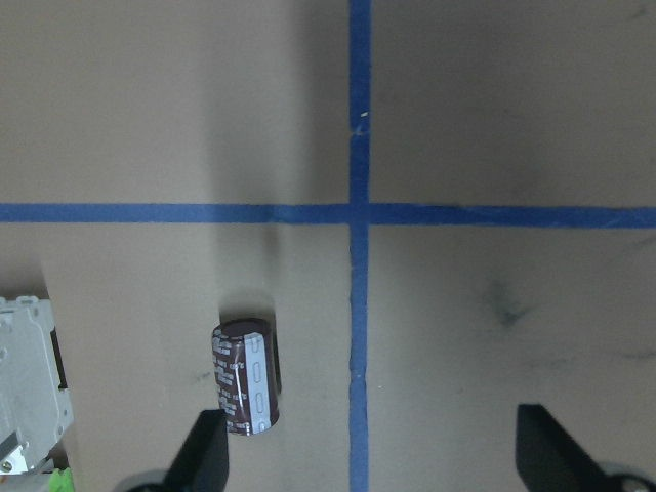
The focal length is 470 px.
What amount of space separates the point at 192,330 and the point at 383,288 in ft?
0.35

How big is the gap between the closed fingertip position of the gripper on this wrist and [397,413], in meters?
0.11

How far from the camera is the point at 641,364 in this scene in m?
0.25

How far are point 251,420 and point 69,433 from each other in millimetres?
122

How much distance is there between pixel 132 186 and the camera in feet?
0.79

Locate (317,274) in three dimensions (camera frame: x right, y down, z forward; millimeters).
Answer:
(-8, 15, 247)

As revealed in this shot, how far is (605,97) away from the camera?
8.80 inches

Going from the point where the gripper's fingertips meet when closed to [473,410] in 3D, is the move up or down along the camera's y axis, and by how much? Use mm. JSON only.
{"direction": "down", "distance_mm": 33}

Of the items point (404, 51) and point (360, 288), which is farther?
point (360, 288)

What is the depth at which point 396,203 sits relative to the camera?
0.24 meters

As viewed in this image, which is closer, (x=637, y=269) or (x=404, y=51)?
(x=404, y=51)

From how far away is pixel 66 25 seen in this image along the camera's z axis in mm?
224

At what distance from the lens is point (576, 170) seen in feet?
0.76

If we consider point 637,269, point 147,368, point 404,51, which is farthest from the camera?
point 147,368

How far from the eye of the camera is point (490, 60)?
221mm

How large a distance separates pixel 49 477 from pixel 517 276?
27.7 centimetres

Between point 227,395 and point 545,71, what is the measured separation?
21.6 centimetres

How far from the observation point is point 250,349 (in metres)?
0.23

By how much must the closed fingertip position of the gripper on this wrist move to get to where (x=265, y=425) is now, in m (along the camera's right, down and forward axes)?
(-0.045, 0.031, 0.075)

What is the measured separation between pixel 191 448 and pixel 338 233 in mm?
139

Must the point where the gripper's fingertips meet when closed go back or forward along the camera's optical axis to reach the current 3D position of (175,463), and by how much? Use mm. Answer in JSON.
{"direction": "back", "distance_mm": 46}

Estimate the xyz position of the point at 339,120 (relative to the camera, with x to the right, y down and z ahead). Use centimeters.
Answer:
(0.4, -6.0, 22.9)

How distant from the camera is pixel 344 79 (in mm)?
225

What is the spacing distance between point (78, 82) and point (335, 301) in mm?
167

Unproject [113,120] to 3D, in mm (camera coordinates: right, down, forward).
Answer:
(-108, -61, 233)

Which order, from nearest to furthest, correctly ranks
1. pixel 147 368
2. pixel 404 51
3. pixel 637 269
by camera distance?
pixel 404 51 → pixel 637 269 → pixel 147 368
